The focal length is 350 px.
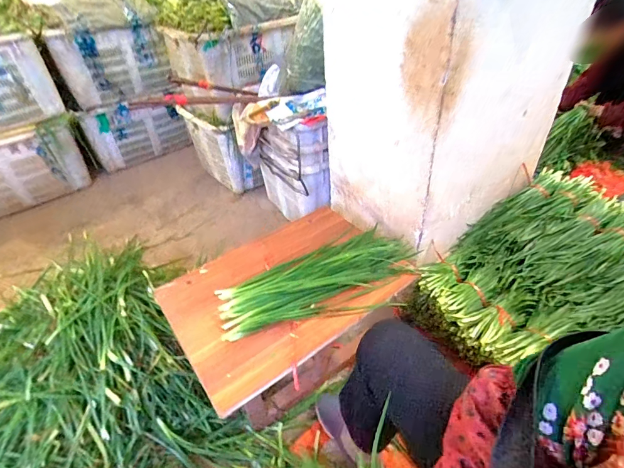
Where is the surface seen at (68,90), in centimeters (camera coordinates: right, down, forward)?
(-111.5, -65.8, 162.0)

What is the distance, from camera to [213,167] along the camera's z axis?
167.6 centimetres

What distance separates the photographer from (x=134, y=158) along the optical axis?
6.363 feet

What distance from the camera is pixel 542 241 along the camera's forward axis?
105.0cm

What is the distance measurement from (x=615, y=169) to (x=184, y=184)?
209.0 cm

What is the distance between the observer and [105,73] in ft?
5.477

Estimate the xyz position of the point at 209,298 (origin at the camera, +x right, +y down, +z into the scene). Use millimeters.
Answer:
(-245, 154, 844)

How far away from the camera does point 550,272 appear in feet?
3.230

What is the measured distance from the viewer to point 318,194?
1.222 metres

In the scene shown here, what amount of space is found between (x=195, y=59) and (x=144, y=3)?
59.3 centimetres

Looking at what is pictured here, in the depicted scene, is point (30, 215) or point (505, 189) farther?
point (30, 215)

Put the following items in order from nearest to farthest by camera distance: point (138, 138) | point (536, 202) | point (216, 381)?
point (216, 381)
point (536, 202)
point (138, 138)

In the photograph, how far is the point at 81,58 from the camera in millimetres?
1558

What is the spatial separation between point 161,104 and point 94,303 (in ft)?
4.385

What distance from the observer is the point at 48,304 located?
0.836m

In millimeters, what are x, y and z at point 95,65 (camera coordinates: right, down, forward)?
(-992, -773, 1620)

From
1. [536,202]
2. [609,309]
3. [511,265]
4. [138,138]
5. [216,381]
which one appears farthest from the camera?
[138,138]

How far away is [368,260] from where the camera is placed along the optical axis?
0.854m

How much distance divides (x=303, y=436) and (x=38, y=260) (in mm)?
1357

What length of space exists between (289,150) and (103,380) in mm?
802

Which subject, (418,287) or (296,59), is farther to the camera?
(296,59)

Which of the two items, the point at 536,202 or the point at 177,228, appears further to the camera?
the point at 177,228

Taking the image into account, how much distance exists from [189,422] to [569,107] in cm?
211.3
